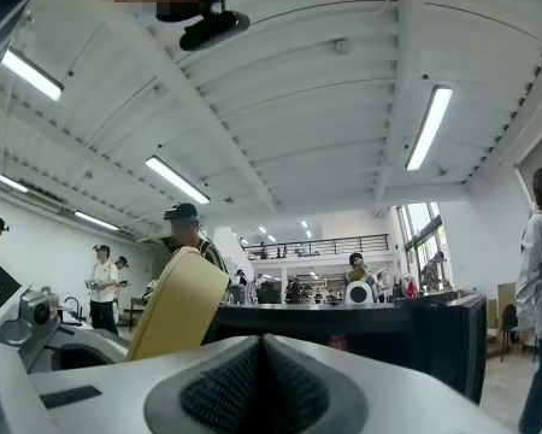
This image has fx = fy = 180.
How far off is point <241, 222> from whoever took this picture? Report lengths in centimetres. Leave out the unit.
414.1

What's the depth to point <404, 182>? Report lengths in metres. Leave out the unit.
3.214

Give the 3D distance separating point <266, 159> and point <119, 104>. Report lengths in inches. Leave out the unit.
84.6

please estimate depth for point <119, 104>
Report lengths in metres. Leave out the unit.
1.665

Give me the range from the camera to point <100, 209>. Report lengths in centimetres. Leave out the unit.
364.2

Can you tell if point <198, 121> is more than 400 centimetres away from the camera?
No

